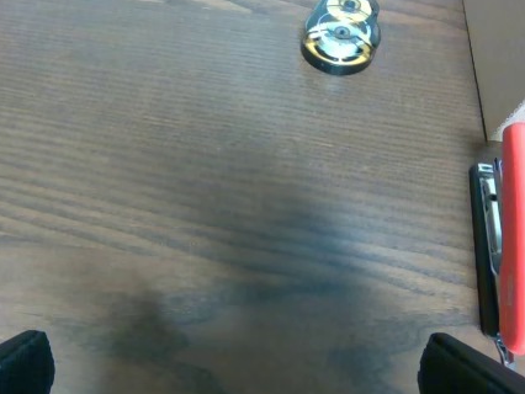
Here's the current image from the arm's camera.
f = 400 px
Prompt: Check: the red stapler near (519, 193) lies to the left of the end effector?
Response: no

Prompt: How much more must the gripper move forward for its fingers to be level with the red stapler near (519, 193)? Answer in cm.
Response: 8.1

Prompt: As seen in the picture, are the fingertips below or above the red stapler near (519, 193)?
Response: below

